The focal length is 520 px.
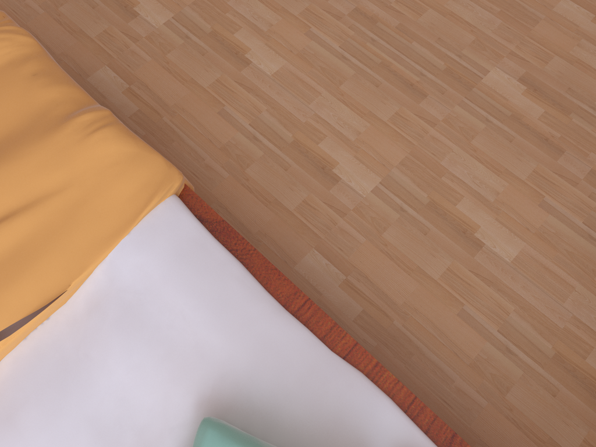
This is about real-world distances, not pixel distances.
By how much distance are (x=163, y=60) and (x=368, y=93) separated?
597 millimetres

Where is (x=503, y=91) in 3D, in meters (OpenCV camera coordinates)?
(0.58, -0.37, 1.44)

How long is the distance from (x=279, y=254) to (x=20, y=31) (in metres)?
0.76

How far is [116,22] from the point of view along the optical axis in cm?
154

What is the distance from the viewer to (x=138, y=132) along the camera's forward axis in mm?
1390

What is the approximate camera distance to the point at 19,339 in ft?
2.84

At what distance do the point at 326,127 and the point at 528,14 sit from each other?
736mm

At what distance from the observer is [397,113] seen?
55.7 inches

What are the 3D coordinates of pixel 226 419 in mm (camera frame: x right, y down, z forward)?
(-112, 308, 811)

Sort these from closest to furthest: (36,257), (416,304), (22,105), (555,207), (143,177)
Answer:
(36,257) → (143,177) → (22,105) → (416,304) → (555,207)

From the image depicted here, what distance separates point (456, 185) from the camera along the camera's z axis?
1.33 meters

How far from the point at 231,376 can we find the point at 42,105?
665 mm

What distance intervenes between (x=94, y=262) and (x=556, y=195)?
110cm

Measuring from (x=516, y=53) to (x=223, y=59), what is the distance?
85 cm

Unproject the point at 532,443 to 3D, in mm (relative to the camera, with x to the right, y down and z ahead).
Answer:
(492, 463, 1085)

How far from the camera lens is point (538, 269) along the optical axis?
1.24 meters

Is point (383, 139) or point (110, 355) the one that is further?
point (383, 139)

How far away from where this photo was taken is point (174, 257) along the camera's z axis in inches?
36.0

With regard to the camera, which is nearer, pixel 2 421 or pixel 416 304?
pixel 2 421

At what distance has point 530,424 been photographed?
1100mm

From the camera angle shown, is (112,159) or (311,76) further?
(311,76)

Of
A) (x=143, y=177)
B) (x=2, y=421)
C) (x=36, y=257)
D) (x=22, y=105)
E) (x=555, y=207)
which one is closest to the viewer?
(x=2, y=421)

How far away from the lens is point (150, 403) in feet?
2.71
